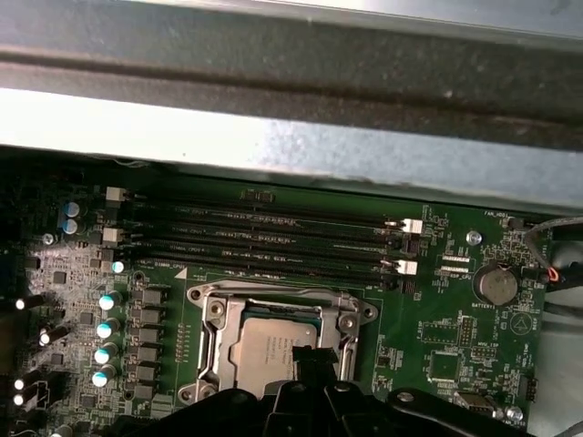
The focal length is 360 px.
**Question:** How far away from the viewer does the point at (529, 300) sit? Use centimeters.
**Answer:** 19.6

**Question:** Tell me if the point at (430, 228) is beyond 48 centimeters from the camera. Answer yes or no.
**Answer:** No.

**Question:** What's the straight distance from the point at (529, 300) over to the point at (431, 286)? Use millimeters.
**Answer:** 56

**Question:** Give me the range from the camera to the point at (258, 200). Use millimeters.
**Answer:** 192

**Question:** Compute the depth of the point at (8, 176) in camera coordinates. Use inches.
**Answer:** 7.5

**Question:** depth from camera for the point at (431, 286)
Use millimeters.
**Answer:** 195

